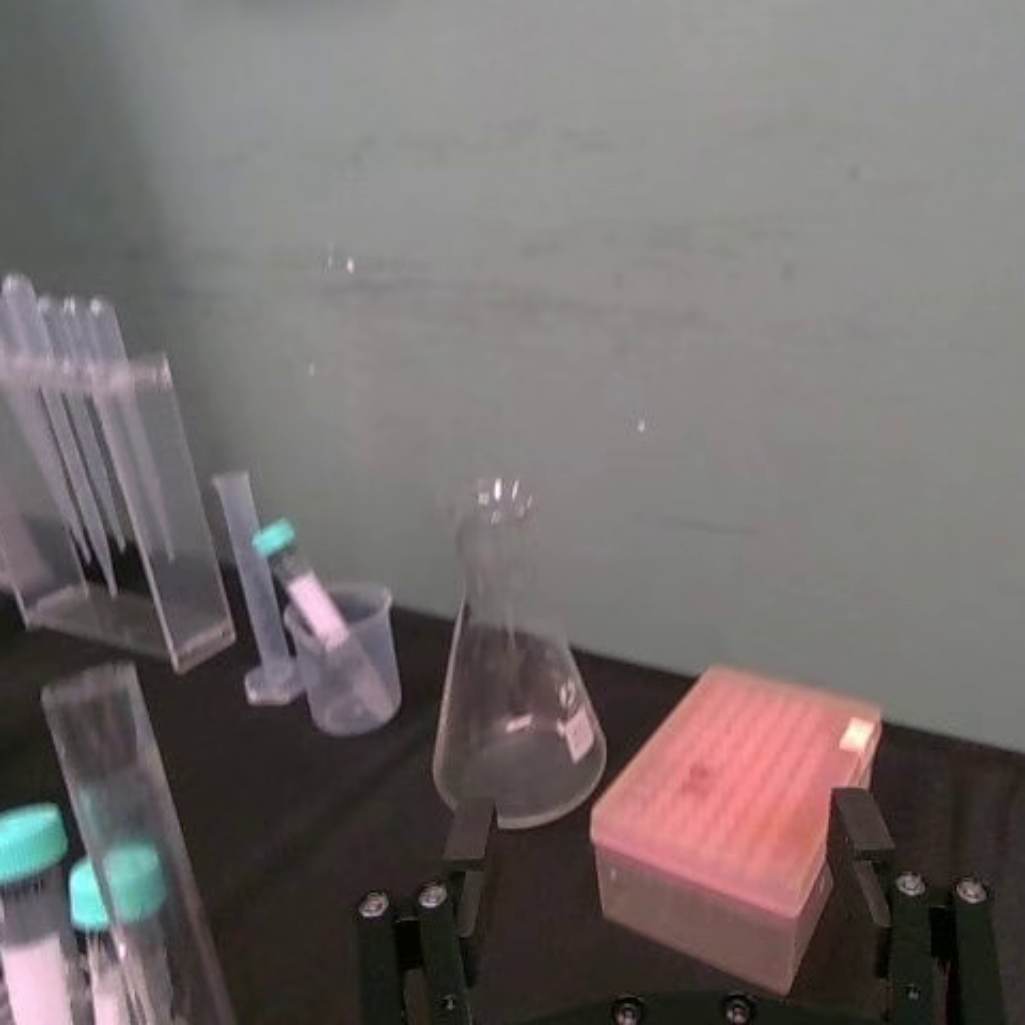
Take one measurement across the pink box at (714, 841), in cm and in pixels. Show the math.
Physical size ≈ 12.1 cm
Edge pixels: (677, 948), (771, 680)
Size in the image = √((771 − 677)² + (948 − 680)²) = 284 px
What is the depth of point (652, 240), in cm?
65.9
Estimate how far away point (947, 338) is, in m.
0.580
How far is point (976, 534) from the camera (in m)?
0.620
